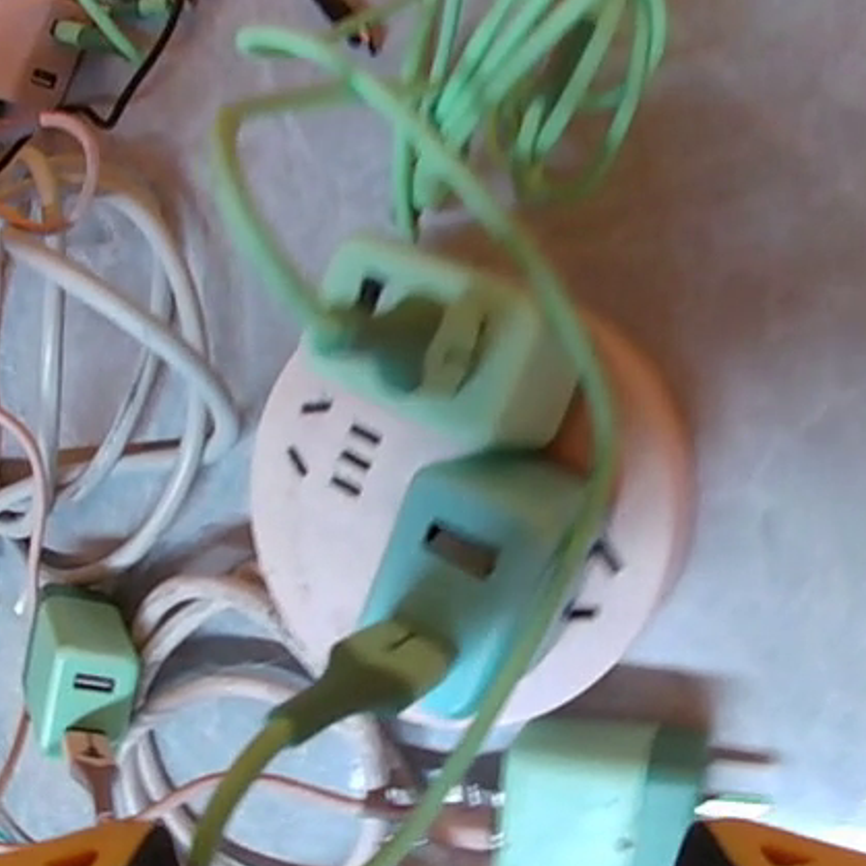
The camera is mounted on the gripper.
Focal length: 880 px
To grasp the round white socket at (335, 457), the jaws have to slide left.
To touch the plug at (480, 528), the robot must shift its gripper 0.7cm to the right, 0.6cm up and 5.3cm forward.
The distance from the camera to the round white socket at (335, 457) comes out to 19.7cm.
